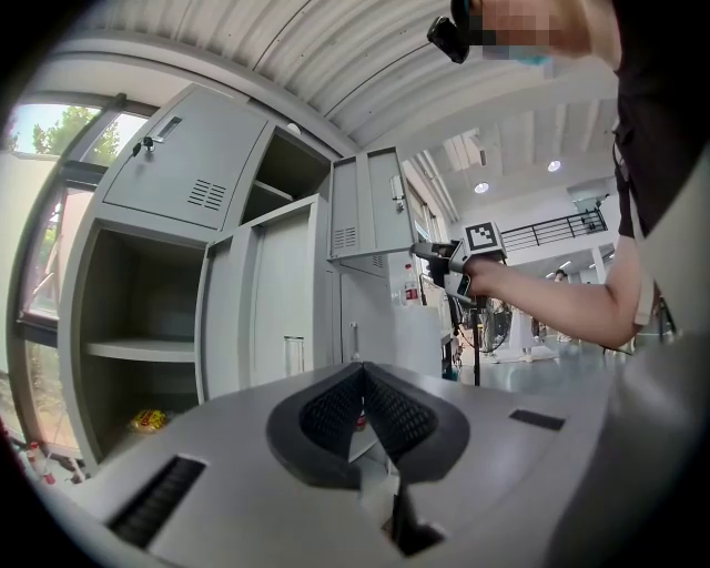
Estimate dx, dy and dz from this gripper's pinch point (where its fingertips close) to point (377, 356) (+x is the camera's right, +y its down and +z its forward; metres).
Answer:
(0.063, 0.205, 0.455)

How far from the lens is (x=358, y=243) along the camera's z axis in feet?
1.506

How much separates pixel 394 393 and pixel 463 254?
0.295m

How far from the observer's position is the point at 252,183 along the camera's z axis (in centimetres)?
32.9

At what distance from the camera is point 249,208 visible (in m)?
0.440

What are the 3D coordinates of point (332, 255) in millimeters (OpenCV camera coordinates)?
(-76, -84, 490)

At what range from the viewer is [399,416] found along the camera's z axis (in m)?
0.069

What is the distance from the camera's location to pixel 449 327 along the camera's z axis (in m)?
2.279

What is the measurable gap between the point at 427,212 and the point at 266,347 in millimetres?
5801

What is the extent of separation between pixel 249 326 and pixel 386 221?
1.309 ft

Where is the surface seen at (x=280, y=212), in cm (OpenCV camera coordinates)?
(-9.6, -8.9, 18.8)

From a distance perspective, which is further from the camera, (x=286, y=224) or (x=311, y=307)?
(x=286, y=224)

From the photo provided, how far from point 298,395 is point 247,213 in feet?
1.897

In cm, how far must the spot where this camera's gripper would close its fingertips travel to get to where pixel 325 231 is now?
13.5

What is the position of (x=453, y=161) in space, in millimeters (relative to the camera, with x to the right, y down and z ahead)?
(2586, -3335, 3593)

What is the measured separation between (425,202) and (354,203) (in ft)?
17.047

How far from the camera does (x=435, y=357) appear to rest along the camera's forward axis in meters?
0.898

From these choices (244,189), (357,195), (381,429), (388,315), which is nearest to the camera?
(381,429)

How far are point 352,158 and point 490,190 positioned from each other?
20.955ft

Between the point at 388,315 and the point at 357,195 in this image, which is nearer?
the point at 357,195

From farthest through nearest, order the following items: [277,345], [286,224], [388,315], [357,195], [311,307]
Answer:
[388,315]
[357,195]
[286,224]
[277,345]
[311,307]

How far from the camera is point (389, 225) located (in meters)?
0.430

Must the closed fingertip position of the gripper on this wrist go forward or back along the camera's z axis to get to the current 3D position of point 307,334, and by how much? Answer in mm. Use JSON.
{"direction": "forward", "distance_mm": 30}

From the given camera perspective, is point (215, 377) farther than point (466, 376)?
No

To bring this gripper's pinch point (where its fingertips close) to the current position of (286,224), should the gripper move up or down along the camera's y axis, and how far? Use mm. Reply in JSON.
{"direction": "up", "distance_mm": 128}

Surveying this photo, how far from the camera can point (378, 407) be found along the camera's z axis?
0.281 feet

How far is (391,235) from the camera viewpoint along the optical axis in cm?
42.2
